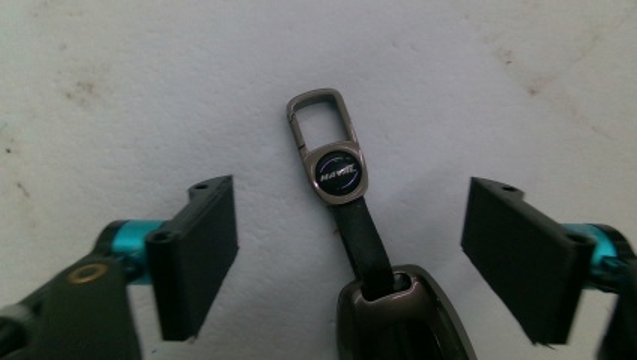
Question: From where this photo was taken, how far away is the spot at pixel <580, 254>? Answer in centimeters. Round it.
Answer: 6 centimeters

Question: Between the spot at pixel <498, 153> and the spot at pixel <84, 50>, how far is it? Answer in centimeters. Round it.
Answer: 16 centimeters

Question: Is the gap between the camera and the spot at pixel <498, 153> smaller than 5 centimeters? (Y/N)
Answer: N

